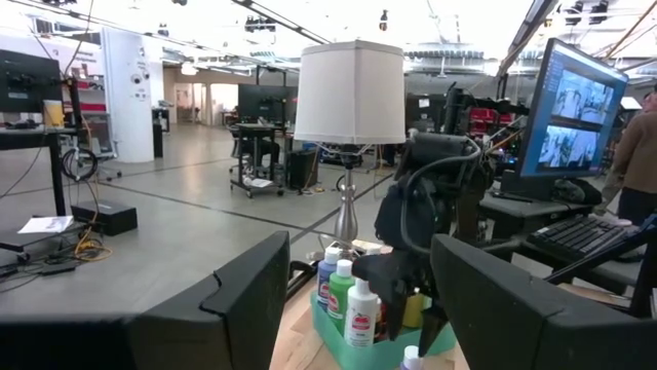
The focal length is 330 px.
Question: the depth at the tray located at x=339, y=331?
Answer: About 54.7 cm.

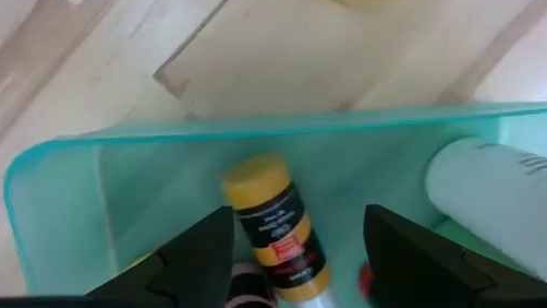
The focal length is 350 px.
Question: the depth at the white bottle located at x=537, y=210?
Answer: About 14.2 cm.

